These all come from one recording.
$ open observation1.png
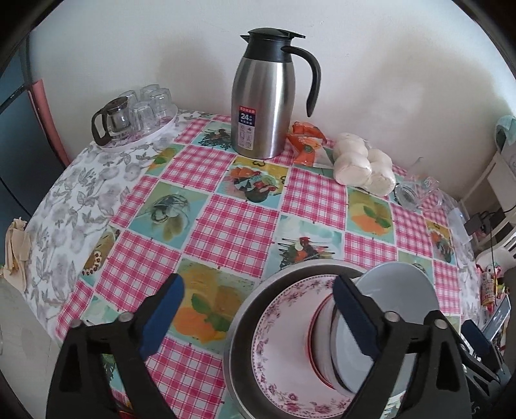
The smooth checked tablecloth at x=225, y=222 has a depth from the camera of 319 millimetres.
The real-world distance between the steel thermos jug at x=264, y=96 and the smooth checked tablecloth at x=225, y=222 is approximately 232 millimetres.
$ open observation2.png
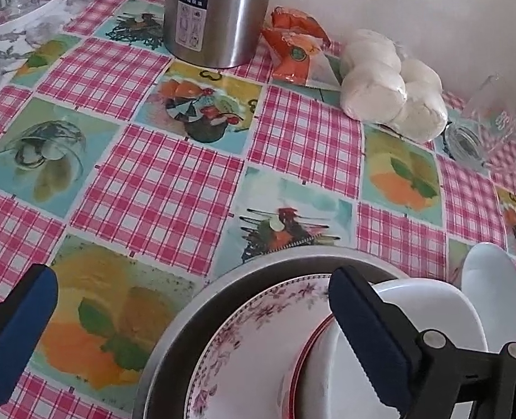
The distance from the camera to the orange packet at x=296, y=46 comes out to 376 millimetres.
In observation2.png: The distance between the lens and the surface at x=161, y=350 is 175 millimetres.
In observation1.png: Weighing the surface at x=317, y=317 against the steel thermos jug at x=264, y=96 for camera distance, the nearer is the surface at x=317, y=317.
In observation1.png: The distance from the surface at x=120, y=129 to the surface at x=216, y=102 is 297 millimetres.
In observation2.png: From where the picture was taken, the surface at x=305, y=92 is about 404 millimetres away.
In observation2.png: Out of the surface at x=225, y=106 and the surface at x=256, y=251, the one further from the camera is the surface at x=225, y=106.
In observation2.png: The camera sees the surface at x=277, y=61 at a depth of 390 millimetres.
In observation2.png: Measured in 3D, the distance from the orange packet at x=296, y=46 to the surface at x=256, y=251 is 249 millimetres.
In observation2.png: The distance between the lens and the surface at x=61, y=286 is 226 millimetres.
